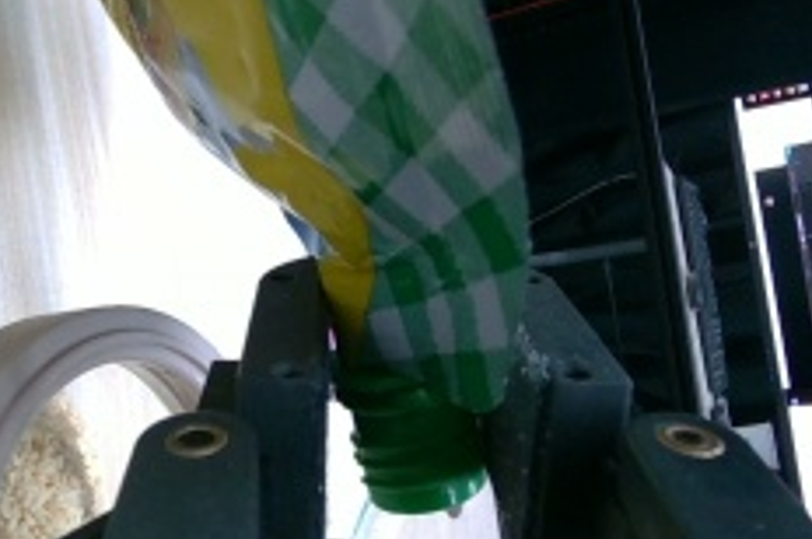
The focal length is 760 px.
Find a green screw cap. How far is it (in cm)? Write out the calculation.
Position in the image: (414, 439)
Endpoints: (397, 377), (439, 510)
Size in pixels = √((439 - 397)² + (510 - 377)²) = 139 px
Physical size ≈ 1.7 cm
Depth = focal length · physical size / size in pixels = 760 · 1.7 / 139 = 9.3 cm
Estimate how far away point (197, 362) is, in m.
0.147
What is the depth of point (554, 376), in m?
0.075
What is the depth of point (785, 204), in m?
1.571
